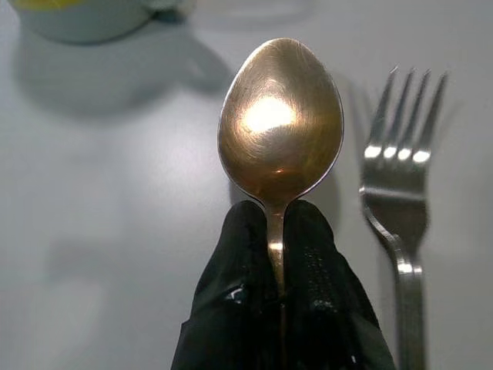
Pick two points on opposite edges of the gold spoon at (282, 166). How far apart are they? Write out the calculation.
Actual span ≈ 3.9 cm
Endpoints: (218, 142), (320, 181)
Apparent span = √((320 − 218)² + (181 − 142)²) = 109 px
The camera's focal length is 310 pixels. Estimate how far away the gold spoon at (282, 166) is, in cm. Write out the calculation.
Distance = focal length × actual span / apparent span = 310 × 3.9 / 109 = 11.1 cm
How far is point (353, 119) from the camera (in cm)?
13.2
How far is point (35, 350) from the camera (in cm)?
10.0
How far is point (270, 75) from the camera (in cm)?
11.2
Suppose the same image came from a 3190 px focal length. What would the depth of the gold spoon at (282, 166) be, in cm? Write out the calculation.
Distance = focal length × actual span / apparent span = 3190 × 3.9 / 109 = 114.1 cm
